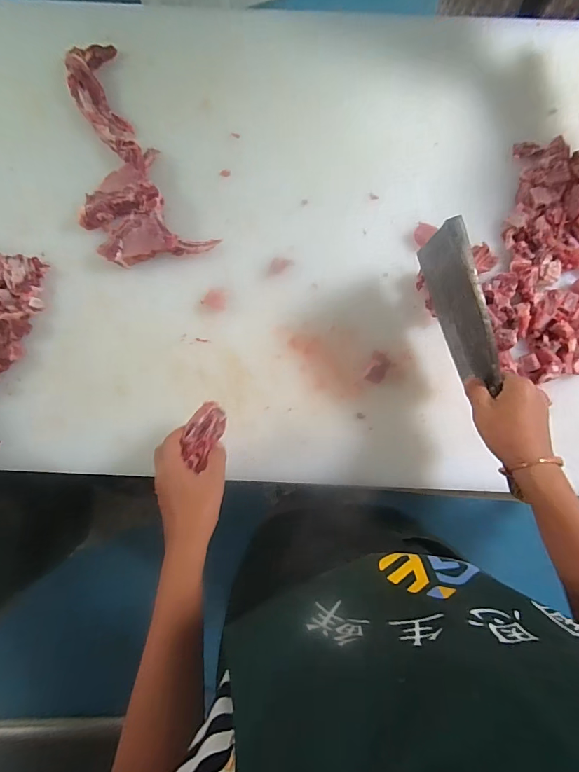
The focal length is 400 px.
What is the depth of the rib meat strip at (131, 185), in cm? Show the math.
Edge pixels: (68, 50), (179, 256)
Real size ≈ 36.6 cm
Size in the image = √((179 - 68)² + (256 - 50)²) = 234 px
Depth = focal length · real size / size in the image = 400 · 36.6 / 234 = 62.6 cm
